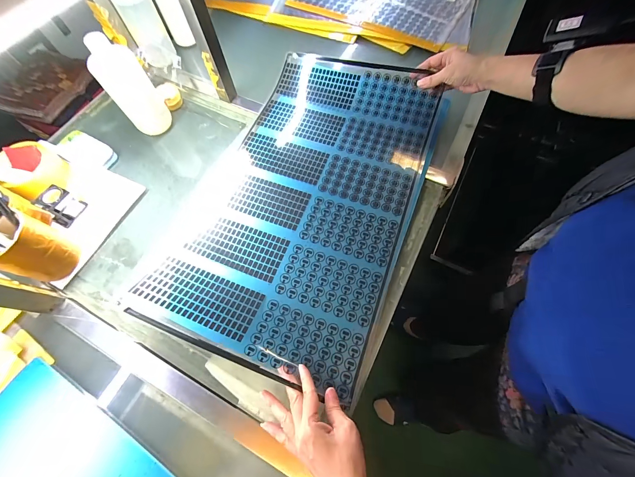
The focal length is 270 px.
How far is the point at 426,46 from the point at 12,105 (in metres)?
1.477

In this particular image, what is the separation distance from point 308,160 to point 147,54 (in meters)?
0.498

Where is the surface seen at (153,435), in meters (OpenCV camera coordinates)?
(-0.217, 0.262, 0.358)

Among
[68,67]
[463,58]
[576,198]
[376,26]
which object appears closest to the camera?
[576,198]

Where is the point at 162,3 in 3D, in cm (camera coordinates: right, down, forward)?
(-36.7, -55.7, 63.8)

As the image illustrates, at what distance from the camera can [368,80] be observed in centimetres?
57.8

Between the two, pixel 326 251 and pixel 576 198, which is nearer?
pixel 576 198

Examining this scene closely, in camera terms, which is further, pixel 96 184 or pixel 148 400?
pixel 96 184

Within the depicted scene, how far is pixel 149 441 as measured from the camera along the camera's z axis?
0.355m

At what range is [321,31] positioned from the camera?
71.5cm

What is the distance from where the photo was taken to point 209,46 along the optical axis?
51.0 centimetres

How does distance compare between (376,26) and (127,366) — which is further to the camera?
(376,26)

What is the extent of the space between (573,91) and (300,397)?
0.545 m

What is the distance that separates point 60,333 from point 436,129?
747 millimetres

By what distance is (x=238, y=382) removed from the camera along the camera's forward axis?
385 millimetres

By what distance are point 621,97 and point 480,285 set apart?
3.416 feet

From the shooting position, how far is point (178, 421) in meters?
0.367

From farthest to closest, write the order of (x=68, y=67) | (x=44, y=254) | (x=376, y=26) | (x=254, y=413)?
(x=68, y=67) → (x=376, y=26) → (x=44, y=254) → (x=254, y=413)

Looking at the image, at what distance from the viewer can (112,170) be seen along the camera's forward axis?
54.1 cm

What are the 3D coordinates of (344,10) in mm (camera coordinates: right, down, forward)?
(75, -623, 736)

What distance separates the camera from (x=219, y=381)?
38.6 centimetres

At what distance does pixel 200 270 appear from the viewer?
0.436m

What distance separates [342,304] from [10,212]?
498 millimetres
